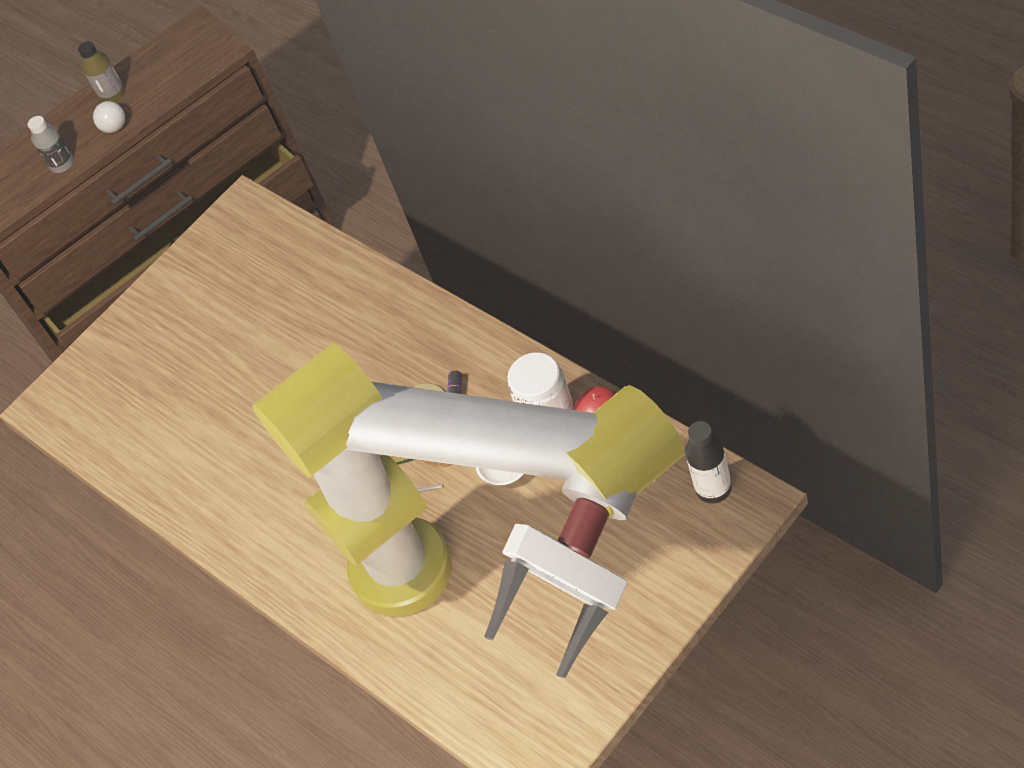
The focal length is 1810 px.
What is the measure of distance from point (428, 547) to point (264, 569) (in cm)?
24.9

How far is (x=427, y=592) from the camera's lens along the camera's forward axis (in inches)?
94.90

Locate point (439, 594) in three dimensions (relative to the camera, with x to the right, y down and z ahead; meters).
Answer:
(-0.097, 0.283, 2.434)

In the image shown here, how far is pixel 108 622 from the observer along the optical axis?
338.2cm

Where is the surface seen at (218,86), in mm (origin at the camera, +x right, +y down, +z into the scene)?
(-543, -550, 3350)

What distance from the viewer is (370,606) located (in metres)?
2.430

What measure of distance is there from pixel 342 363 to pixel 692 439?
0.512 m

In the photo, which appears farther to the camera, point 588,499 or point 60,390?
point 60,390

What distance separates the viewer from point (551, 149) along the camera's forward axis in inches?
108.83

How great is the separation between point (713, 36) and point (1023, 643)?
4.176 feet

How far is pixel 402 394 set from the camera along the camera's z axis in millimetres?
2072

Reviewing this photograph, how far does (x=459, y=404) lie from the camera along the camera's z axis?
6.818 feet

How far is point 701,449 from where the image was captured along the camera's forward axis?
2.335 m

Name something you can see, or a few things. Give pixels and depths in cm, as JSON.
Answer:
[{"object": "bottle", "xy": [707, 464], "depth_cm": 234.7}]

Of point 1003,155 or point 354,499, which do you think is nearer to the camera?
point 354,499

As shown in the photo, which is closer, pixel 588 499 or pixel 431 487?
pixel 588 499

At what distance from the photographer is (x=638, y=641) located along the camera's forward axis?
92.06 inches

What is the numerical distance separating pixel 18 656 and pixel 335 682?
24.99 inches
